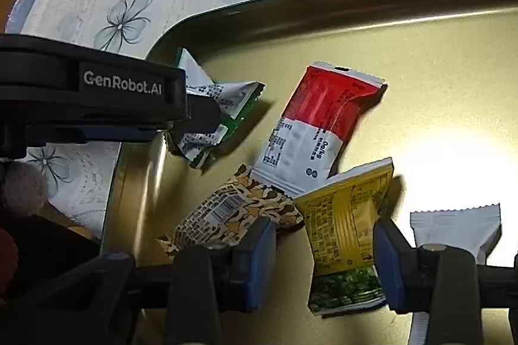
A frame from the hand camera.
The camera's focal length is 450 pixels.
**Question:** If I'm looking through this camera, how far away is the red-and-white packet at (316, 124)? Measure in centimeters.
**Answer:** 23.3cm

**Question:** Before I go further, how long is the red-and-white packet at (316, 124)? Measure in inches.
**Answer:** 3.0in

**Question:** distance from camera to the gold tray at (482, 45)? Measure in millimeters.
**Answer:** 228mm

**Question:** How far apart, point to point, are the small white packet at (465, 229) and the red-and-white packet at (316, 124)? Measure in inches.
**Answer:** 3.7in

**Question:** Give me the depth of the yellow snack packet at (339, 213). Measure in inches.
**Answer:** 7.7in

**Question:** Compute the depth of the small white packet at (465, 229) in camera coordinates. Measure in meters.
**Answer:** 0.178m

